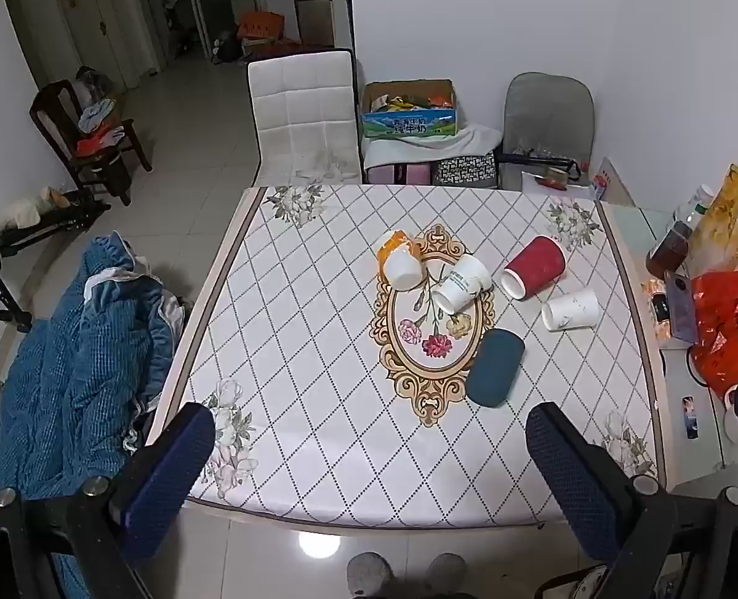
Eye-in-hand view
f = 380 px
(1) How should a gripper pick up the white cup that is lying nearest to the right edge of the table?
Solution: It should close gently around the sides of the cup so that the thin walls are not crushed.
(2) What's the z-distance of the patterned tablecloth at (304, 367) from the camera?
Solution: roughly 24.2 inches
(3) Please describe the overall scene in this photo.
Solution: The photo looks down on a table covered with a white cloth bearing a diamond lattice and floral designs, on which several cups and a dark rounded object lie. Chairs and a box of assorted items stand behind the table, and a blue quilted fabric is heaped to the left. Two dark gripper fingers are visible at the lower corners.
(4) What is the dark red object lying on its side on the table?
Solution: It is a cup, apparently a disposable one.
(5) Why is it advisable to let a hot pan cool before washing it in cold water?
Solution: A sudden change in temperature can cause the pan to warp or crack.
